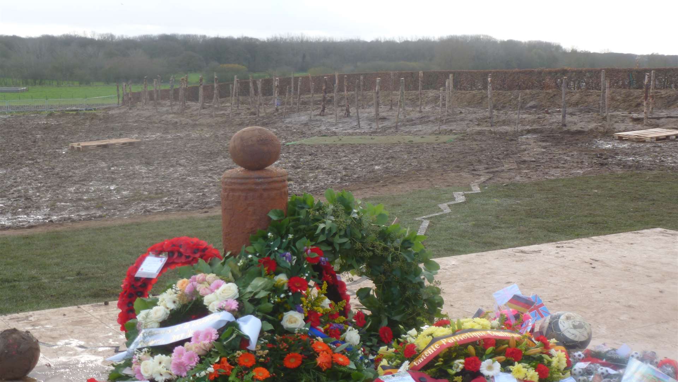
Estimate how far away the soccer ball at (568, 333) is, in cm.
342.6
